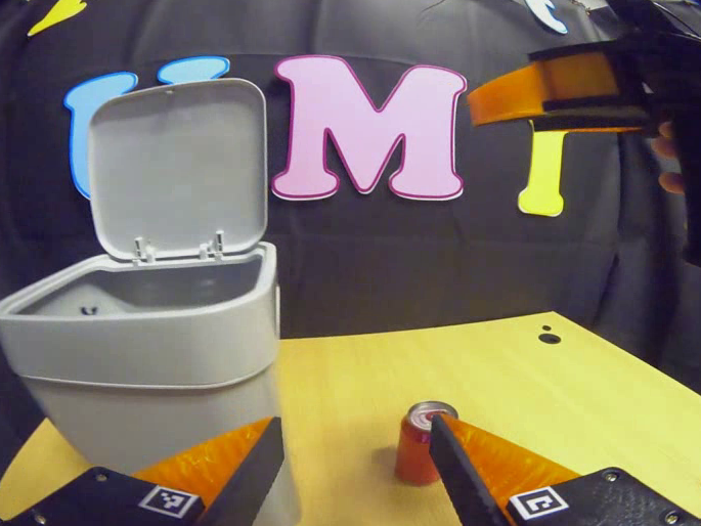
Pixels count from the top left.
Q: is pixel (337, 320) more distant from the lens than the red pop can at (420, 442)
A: yep
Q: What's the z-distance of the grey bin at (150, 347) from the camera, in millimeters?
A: 135 millimeters
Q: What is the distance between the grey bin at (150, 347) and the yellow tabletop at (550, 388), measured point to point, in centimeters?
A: 60.2 centimeters
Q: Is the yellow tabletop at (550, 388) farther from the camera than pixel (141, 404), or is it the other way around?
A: the yellow tabletop at (550, 388)
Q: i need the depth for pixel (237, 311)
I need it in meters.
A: 0.155 meters
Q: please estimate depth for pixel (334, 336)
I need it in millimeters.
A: 697 millimeters
